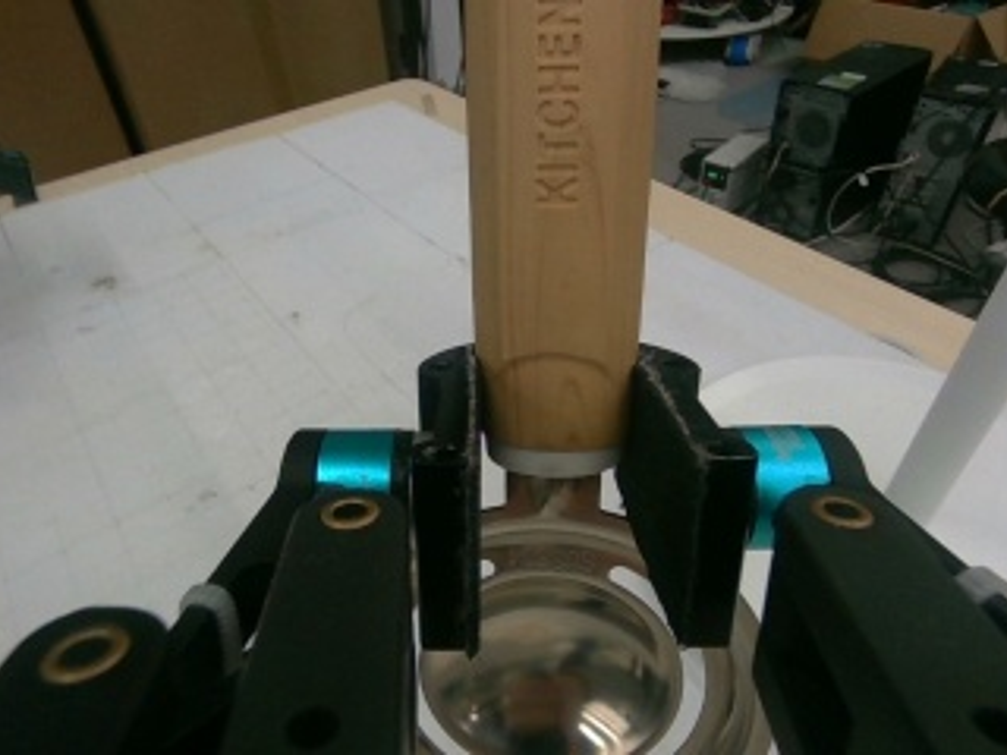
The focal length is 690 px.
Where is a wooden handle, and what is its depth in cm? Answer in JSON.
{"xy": [561, 55], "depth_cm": 8.7}
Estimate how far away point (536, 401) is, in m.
0.10
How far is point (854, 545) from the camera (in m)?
0.06
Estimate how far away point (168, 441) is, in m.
0.36
